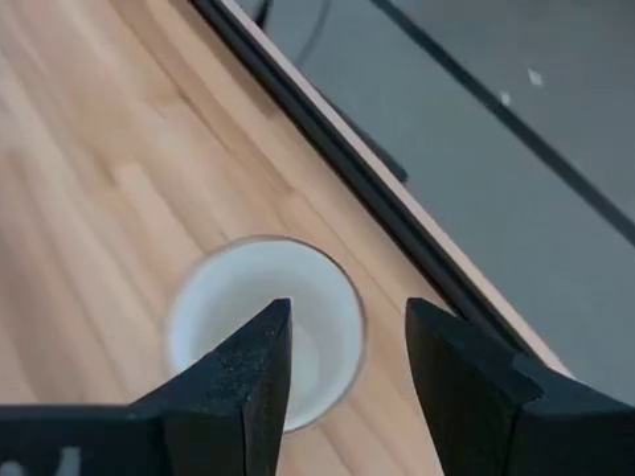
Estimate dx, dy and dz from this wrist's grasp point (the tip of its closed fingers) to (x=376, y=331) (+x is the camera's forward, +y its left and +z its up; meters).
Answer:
(0.212, -0.034, -0.051)

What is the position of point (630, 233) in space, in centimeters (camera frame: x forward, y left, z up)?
(135.2, -98.7, 1.5)

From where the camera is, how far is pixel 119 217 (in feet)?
1.127

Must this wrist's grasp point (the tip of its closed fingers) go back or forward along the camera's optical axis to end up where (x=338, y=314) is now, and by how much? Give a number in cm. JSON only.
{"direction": "forward", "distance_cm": 9.6}

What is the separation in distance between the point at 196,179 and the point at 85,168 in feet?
0.310

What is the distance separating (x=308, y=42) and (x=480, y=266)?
1.009 metres

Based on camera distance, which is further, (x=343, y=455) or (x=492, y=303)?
(x=492, y=303)

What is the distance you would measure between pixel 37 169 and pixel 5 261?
82 mm

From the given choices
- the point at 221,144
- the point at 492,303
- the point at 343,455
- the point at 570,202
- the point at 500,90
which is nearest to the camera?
the point at 343,455

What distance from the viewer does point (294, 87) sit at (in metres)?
0.394

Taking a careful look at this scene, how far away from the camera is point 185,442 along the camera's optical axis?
0.131 feet

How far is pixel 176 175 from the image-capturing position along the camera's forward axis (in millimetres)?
364

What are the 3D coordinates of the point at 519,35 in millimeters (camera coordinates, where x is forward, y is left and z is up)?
(1685, -792, 797)

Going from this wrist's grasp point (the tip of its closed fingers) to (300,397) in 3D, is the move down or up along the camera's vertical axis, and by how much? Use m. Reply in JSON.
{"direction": "down", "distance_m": 0.051}

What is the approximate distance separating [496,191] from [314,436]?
1260 mm

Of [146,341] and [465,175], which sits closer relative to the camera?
[146,341]

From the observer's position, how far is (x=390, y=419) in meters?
0.296

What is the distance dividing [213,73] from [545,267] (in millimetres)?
1184

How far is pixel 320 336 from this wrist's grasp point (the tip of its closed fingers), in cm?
9.5

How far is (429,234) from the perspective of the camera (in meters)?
0.344

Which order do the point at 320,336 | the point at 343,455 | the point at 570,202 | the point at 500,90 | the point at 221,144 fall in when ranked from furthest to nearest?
1. the point at 500,90
2. the point at 570,202
3. the point at 221,144
4. the point at 343,455
5. the point at 320,336

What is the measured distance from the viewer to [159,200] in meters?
0.353

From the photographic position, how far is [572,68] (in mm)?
1628

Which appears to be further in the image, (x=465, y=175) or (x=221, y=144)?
(x=465, y=175)

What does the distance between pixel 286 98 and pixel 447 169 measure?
1.095 m

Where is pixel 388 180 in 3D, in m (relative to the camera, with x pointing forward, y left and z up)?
(0.366, -0.060, 0.049)

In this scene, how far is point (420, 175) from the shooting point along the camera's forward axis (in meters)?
1.371
